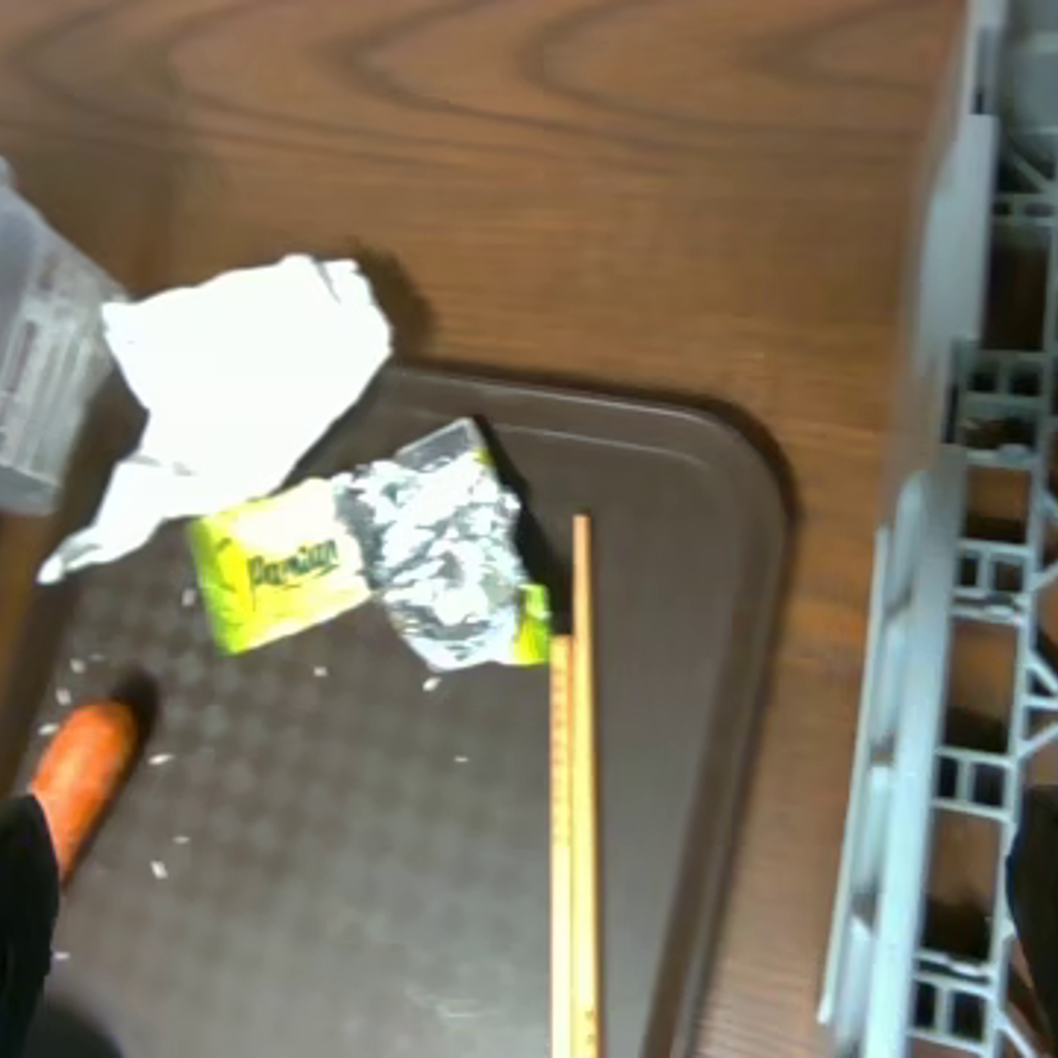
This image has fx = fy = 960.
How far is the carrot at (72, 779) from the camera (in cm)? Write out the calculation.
Actual size ~ 2.9 cm
Opposite edges: (40, 761), (106, 799)
Size in the image = sqrt((106 - 40)**2 + (799 - 761)**2) = 76 px
Distance = focal length * actual size / size in the image = 960 * 2.9 / 76 = 36.6 cm
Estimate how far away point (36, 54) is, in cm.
50.5
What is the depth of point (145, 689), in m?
0.390
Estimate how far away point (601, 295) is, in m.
0.385
